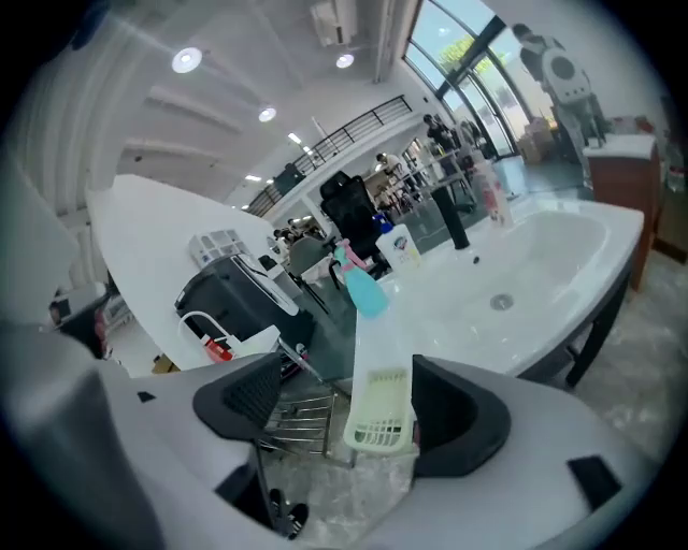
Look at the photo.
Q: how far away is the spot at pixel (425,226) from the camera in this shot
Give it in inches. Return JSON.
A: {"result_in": 81.1}
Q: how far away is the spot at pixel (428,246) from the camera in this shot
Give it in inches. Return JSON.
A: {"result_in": 59.4}
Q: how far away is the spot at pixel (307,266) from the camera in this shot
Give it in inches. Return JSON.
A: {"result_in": 57.6}
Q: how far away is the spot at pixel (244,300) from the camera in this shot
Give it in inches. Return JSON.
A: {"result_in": 40.8}
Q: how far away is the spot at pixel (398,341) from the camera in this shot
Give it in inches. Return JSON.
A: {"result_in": 11.7}
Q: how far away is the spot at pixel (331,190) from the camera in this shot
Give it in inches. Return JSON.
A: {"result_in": 58.7}
